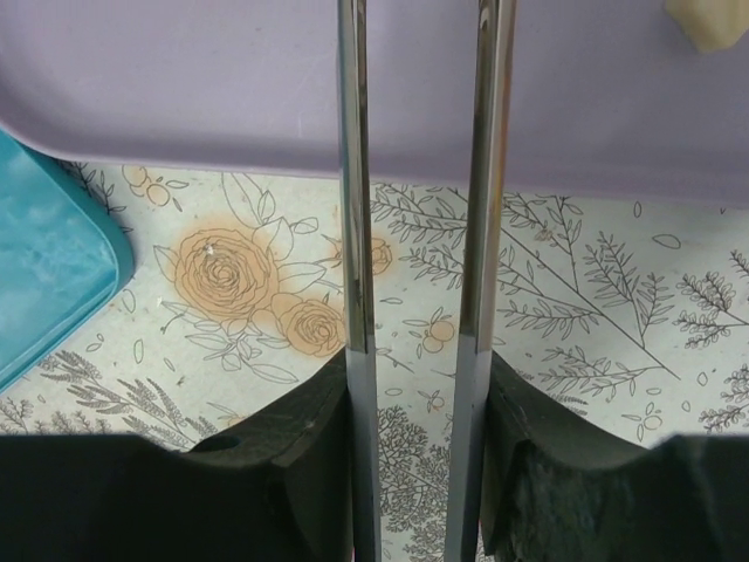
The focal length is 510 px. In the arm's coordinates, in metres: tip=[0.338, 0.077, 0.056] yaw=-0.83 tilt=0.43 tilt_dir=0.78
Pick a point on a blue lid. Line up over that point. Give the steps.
Blue lid: pixel (25, 248)
Going straight down, the gripper lands at: (422, 276)
Error right in the image ~ -0.151 m
Error up in the image ~ 0.014 m
Image right, in the arm's axes = (cos(yaw), sin(yaw)) = (cos(-0.83), sin(-0.83)) = (0.675, -0.738)
Image up, in the arm's axes = (-sin(yaw), cos(yaw)) = (0.738, 0.675)
Move = error right * image right + error up * image up = -0.151 * (0.675, -0.738) + 0.014 * (0.738, 0.675) = (-0.092, 0.121) m
Goal = tip + move = (0.338, 0.077) + (-0.092, 0.121) = (0.246, 0.198) m
Distance to move = sqrt((-0.092)**2 + 0.121**2) = 0.152 m
Already lined up (within 0.02 m)? 0.152 >= 0.02, so no
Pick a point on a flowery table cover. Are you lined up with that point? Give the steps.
Flowery table cover: pixel (696, 319)
Going straight down, the gripper lands at: (422, 276)
Error right in the image ~ 0.110 m
Error up in the image ~ -0.019 m
Image right, in the arm's axes = (cos(yaw), sin(yaw)) = (cos(-0.83), sin(-0.83)) = (0.675, -0.738)
Image up, in the arm's axes = (-sin(yaw), cos(yaw)) = (0.738, 0.675)
Move = error right * image right + error up * image up = 0.110 * (0.675, -0.738) + (-0.019) * (0.738, 0.675) = (0.060, -0.094) m
Goal = tip + move = (0.338, 0.077) + (0.060, -0.094) = (0.398, -0.017) m
Distance to move = sqrt(0.060**2 + (-0.094)**2) = 0.112 m
Lined up (within 0.02 m)? 0.112 >= 0.02, so no
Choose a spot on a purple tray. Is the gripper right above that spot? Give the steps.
Purple tray: pixel (170, 82)
Going straight down, the gripper lands at: (422, 276)
Error right in the image ~ -0.081 m
Error up in the image ~ 0.071 m
Image right, in the arm's axes = (cos(yaw), sin(yaw)) = (cos(-0.83), sin(-0.83)) = (0.675, -0.738)
Image up, in the arm's axes = (-sin(yaw), cos(yaw)) = (0.738, 0.675)
Move = error right * image right + error up * image up = -0.081 * (0.675, -0.738) + 0.071 * (0.738, 0.675) = (-0.002, 0.108) m
Goal = tip + move = (0.338, 0.077) + (-0.002, 0.108) = (0.336, 0.185) m
Distance to move = sqrt((-0.002)**2 + 0.108**2) = 0.108 m
Lined up (within 0.02 m)? 0.108 >= 0.02, so no
